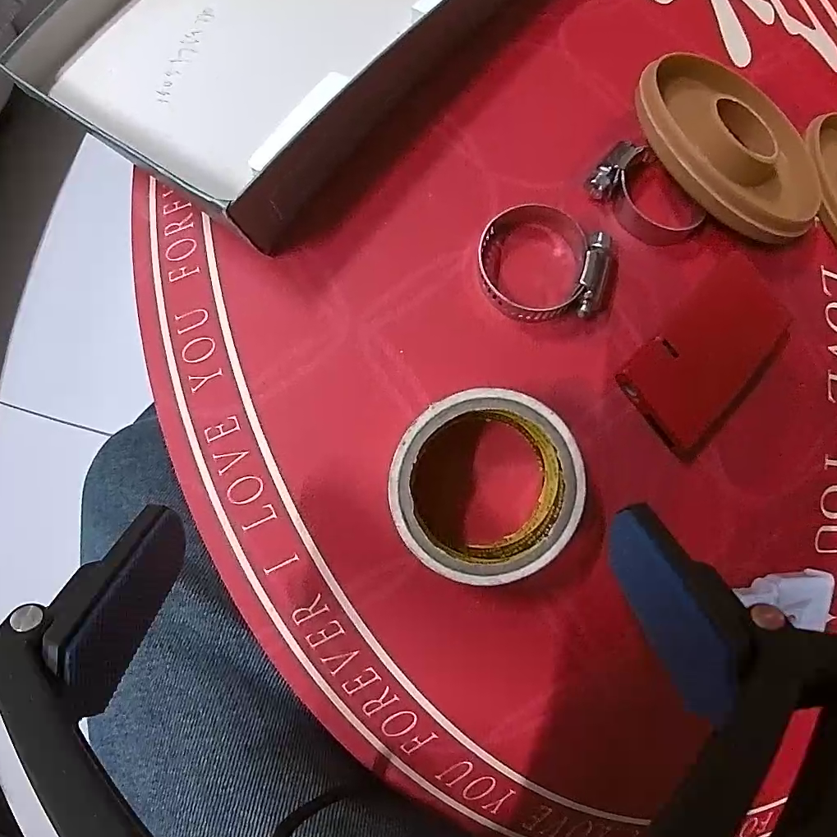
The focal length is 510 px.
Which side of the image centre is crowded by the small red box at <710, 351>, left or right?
Right
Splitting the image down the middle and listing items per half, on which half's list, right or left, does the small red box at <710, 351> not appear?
Left
